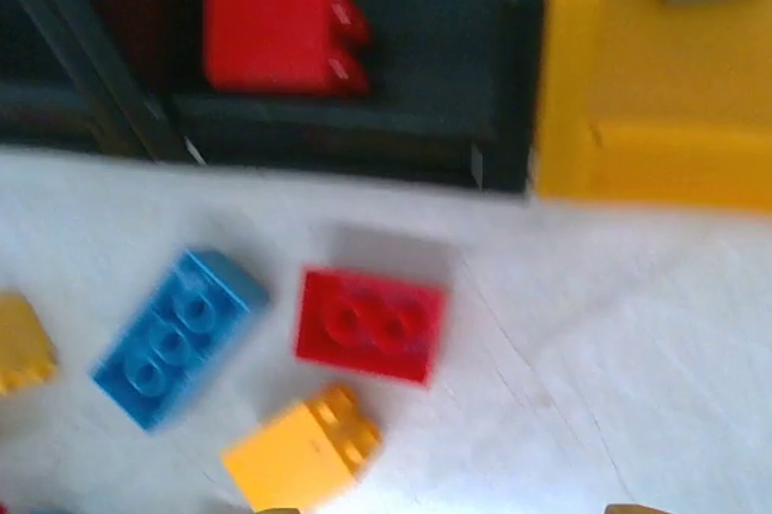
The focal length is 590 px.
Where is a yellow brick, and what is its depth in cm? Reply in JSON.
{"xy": [306, 454], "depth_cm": 19.6}
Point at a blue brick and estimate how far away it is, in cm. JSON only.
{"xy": [205, 300], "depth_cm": 20.5}
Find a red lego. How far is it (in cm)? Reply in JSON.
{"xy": [284, 27], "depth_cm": 17.5}
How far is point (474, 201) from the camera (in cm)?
20.7
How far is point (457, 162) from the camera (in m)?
0.17
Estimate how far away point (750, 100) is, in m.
0.18
